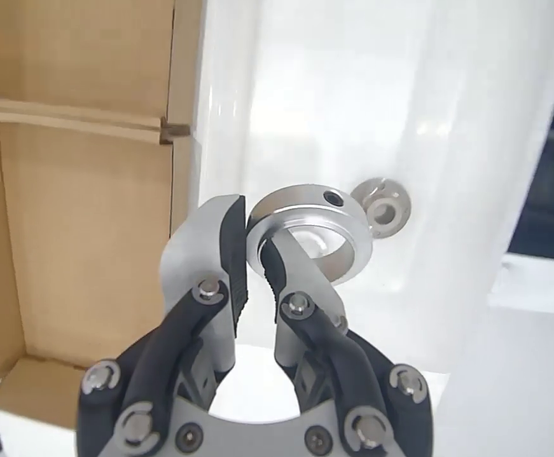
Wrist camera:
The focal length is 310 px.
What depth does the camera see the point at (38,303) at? Around 33.1 centimetres.
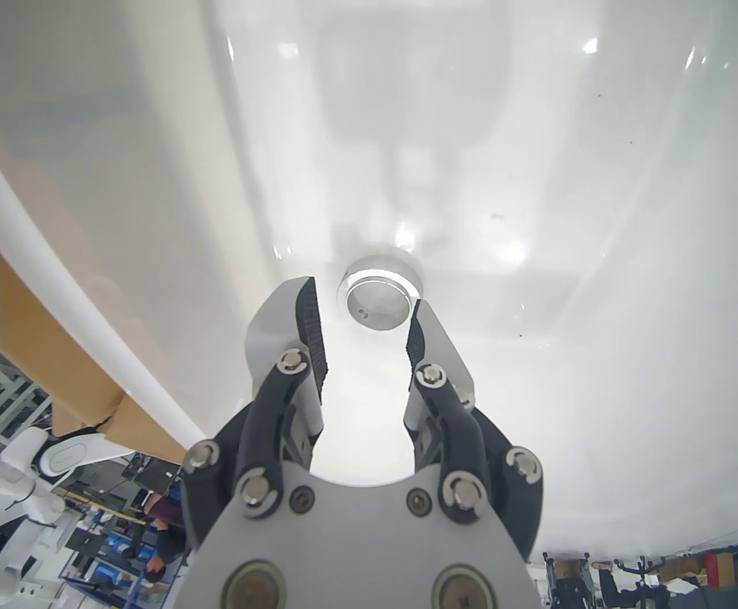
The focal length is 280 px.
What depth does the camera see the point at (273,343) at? Around 9.8 centimetres.
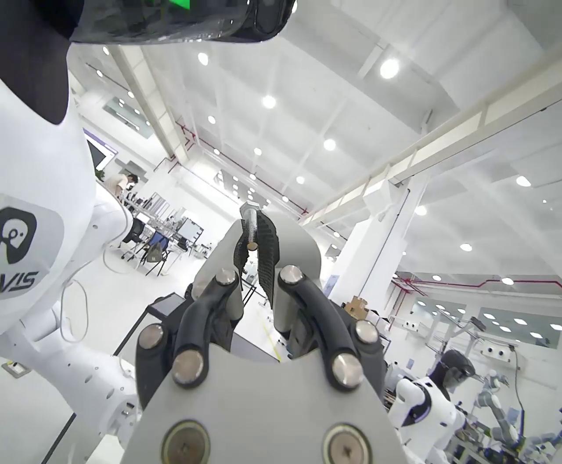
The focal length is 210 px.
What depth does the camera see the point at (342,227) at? Around 715.8 centimetres.
